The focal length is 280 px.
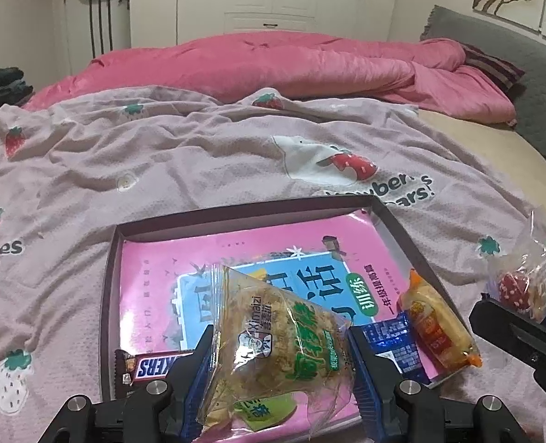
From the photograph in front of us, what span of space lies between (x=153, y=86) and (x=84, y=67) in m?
2.954

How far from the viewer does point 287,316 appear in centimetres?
9.7

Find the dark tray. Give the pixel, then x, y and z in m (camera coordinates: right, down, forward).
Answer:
(246,213), at (-0.029, -0.009, 0.309)

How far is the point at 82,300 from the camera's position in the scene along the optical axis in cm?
22.1

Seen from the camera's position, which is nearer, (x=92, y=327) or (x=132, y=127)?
(x=92, y=327)

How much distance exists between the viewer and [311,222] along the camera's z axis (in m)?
0.328

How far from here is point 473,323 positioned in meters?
0.102

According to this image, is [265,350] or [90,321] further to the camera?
[90,321]

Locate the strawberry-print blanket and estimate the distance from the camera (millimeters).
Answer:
(153, 159), 390 millimeters

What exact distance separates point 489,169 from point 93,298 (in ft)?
2.222

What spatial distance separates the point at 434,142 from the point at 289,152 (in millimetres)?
313

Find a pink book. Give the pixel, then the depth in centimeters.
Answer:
(246, 257), 28.5 centimeters

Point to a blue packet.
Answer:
(393,349)

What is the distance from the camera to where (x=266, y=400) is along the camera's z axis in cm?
16.5

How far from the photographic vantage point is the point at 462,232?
0.321 meters

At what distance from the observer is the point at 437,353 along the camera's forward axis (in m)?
0.198

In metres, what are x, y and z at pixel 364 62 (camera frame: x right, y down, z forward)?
(0.275, -0.506, 0.760)

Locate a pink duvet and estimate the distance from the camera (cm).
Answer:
(292, 67), 65.5 cm

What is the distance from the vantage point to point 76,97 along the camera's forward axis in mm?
462

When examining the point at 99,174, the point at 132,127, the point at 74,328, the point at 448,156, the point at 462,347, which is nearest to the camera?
the point at 462,347

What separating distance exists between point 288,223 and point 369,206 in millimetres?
106

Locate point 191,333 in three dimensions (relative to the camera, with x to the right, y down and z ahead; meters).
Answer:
(-0.069, 0.092, 0.219)

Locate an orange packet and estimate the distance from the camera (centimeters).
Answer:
(436, 330), 19.9 centimeters
